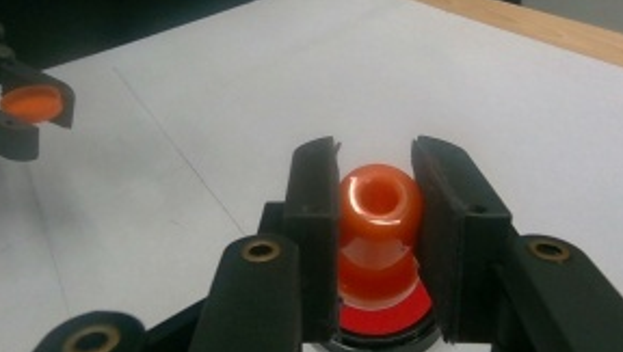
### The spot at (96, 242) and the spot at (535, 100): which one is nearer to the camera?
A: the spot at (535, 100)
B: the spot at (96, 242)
B

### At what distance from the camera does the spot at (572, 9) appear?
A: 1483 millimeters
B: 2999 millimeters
A

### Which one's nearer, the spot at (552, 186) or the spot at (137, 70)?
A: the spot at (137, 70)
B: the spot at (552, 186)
B

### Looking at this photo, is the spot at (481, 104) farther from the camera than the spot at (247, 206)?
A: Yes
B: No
A

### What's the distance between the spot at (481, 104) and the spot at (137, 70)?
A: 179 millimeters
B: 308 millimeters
B

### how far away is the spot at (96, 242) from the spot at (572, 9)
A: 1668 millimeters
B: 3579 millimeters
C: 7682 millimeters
A

